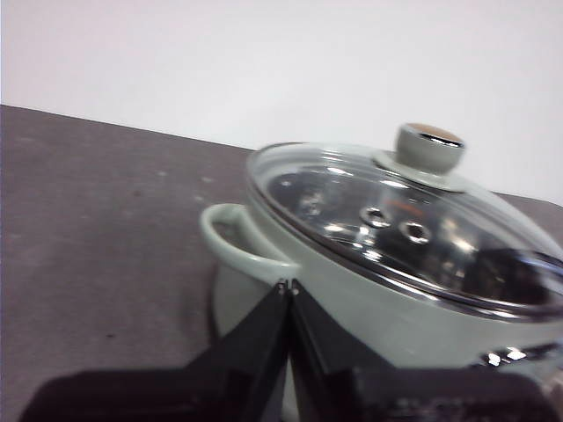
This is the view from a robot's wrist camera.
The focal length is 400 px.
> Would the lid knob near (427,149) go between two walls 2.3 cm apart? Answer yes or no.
no
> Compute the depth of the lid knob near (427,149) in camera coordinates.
26.1 cm
